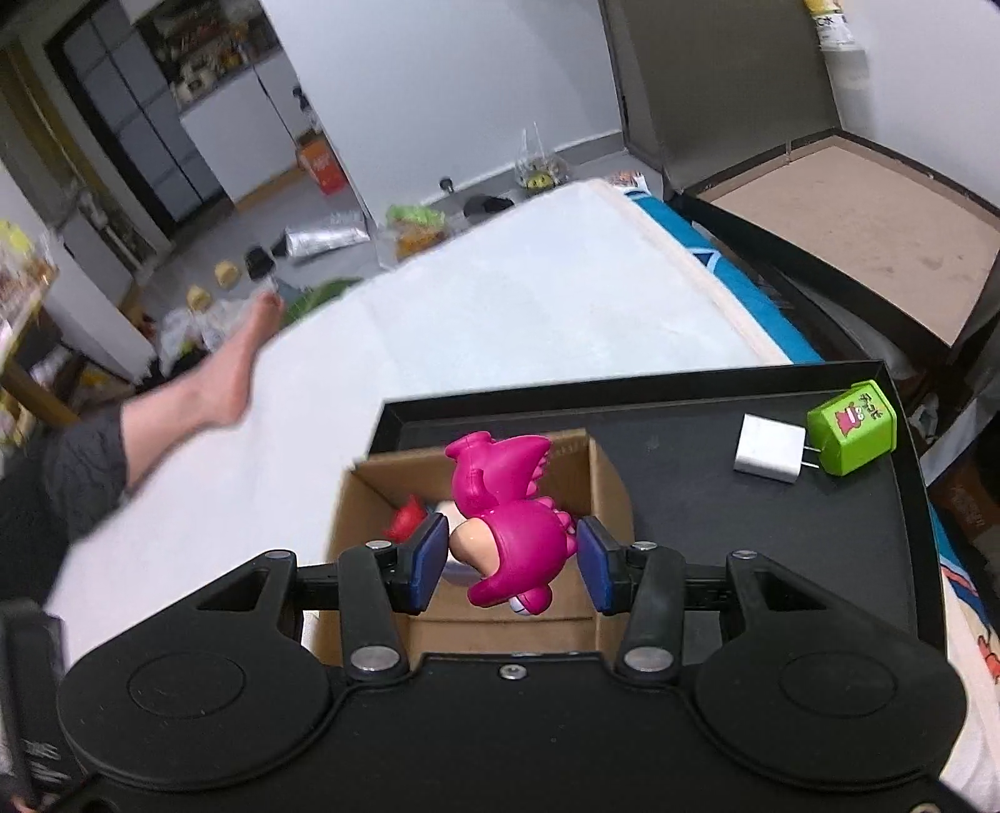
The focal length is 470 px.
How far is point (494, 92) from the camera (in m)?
1.163
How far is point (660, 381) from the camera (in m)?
0.326
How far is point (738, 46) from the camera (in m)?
0.461
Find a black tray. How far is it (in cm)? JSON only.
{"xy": [859, 535], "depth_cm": 24.4}
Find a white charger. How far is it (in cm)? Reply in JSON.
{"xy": [769, 449], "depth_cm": 27.8}
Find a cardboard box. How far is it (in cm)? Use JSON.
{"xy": [380, 486], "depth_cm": 28.7}
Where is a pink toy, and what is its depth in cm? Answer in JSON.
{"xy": [494, 473], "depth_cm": 14.1}
